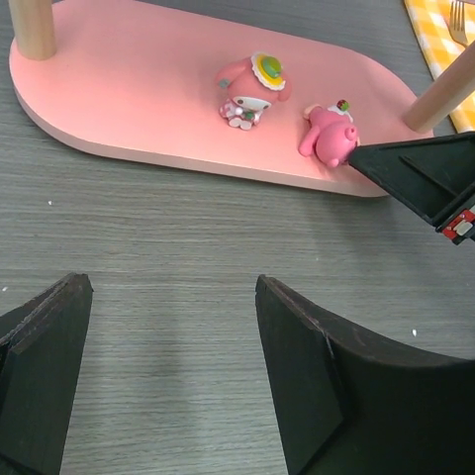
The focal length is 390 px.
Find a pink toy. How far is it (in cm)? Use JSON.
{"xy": [255, 83], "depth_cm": 28.0}
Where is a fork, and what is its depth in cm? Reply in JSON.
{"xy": [460, 30], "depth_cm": 52.0}
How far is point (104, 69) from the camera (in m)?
0.323
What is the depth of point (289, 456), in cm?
11.1
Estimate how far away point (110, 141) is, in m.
0.294
